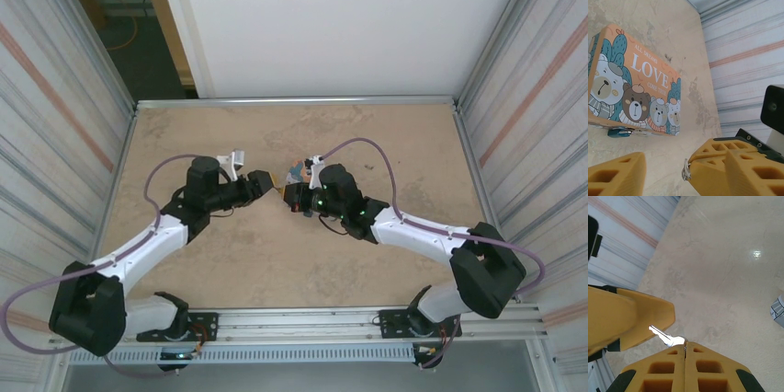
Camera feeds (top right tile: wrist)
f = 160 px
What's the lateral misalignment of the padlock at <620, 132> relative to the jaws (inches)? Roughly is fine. 4 inches to the left
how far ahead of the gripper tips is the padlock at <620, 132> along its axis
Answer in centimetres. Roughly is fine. 13 centimetres
